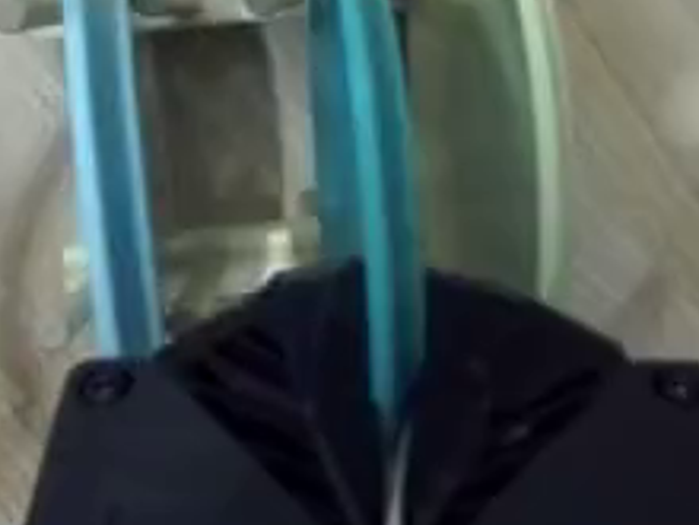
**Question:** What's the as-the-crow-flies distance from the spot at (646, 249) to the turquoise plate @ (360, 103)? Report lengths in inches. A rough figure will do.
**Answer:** 6 in

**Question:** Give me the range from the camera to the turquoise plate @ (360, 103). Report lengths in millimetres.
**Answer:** 179 mm

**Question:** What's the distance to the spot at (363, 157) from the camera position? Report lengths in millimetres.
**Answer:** 178 mm

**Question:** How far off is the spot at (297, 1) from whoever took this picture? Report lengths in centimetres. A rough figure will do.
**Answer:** 28 cm

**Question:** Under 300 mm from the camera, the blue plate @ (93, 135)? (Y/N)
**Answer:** Y

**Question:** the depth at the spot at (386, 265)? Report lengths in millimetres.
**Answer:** 175 mm

